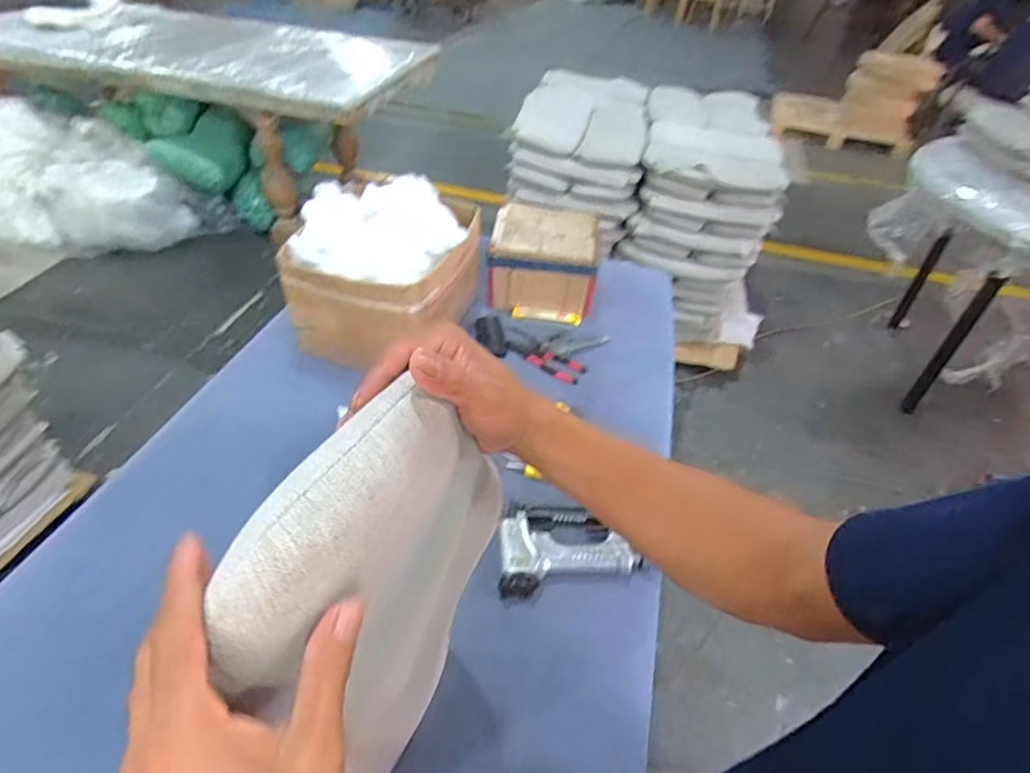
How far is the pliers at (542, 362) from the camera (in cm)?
104.5
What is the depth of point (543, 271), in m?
1.12
